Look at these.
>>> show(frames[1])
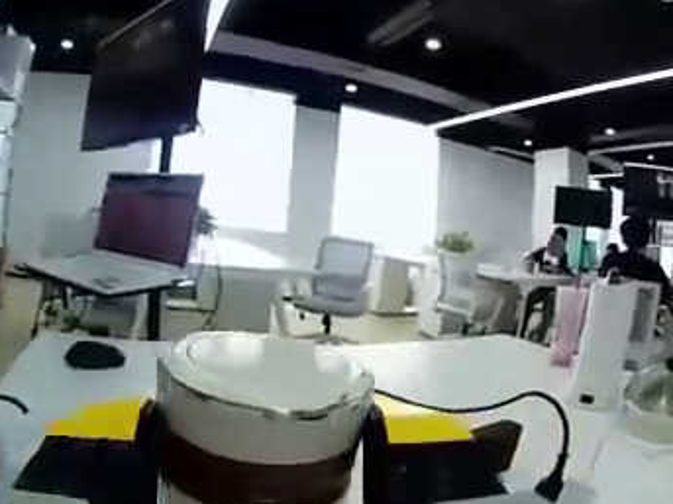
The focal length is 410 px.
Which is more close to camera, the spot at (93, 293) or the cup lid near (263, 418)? cup lid near (263, 418)
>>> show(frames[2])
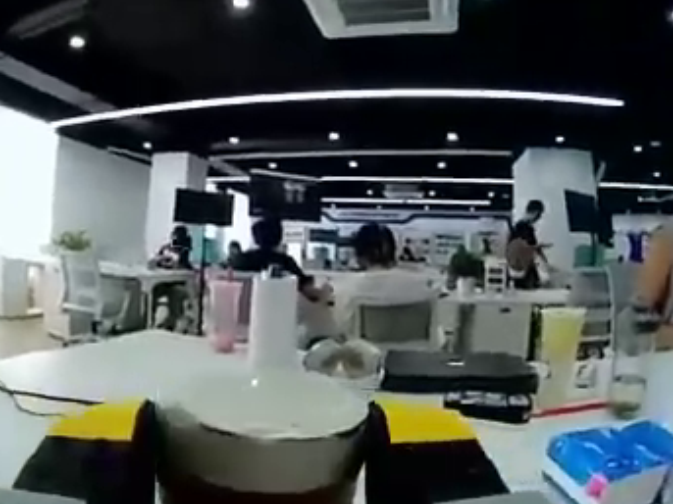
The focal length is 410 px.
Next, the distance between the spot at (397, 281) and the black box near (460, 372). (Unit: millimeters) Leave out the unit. 1233
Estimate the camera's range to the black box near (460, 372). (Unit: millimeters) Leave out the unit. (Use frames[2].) 815
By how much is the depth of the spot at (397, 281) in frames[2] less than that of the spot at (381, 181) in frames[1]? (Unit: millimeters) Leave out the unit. 3166
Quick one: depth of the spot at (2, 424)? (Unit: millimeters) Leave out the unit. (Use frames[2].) 373
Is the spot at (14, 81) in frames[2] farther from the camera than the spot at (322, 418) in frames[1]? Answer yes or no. yes
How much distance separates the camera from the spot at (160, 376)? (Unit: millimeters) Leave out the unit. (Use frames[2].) 736
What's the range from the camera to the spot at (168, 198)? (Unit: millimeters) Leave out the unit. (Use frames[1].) 918
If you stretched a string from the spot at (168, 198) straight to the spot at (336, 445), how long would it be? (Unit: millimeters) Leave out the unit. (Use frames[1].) 932
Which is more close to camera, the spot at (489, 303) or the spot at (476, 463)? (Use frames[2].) spot at (476, 463)
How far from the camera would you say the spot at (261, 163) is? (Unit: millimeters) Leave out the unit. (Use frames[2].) 5605
